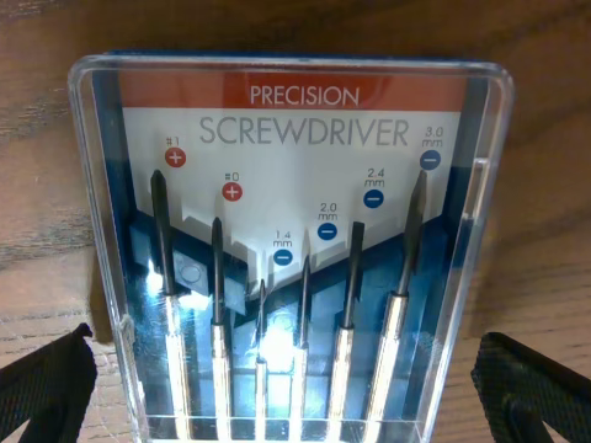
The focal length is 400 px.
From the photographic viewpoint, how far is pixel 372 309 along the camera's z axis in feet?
0.297

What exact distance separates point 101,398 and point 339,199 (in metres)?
0.087

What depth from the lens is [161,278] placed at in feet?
0.276

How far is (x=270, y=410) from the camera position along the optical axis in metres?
0.101

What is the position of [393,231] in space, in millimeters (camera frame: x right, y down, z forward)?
(21, 2, 86)

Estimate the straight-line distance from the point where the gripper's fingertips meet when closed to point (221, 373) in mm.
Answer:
15

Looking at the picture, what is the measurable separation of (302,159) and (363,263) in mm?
27

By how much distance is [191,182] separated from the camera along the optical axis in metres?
0.080

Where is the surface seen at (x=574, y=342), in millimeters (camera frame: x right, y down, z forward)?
(72, 31, 105)

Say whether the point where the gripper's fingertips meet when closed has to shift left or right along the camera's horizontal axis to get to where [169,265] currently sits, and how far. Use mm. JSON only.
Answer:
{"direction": "left", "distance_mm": 23}

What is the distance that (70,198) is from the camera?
0.279ft

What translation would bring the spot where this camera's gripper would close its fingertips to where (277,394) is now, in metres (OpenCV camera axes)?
(-0.001, 0.009, 0.004)

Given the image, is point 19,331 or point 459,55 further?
point 19,331

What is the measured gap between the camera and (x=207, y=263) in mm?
85

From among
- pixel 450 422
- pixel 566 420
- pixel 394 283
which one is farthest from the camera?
pixel 450 422

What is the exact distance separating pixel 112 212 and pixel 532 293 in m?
0.098

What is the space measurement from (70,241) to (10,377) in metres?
0.031

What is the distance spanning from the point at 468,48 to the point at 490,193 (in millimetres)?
29

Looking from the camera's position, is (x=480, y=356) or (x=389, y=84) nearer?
(x=389, y=84)

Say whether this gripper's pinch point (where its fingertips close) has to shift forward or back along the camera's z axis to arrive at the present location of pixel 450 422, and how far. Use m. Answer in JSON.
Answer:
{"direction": "forward", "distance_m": 0.022}

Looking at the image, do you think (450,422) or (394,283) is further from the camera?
(450,422)

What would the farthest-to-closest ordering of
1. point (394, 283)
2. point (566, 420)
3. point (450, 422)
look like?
point (450, 422)
point (394, 283)
point (566, 420)

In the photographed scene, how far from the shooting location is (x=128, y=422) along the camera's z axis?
113mm

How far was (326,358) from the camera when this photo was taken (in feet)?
0.313

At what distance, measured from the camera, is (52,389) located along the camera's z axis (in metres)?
0.080

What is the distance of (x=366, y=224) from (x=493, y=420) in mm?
50

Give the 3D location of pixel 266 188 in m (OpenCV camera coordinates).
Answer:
(-0.006, -0.007, 0.082)
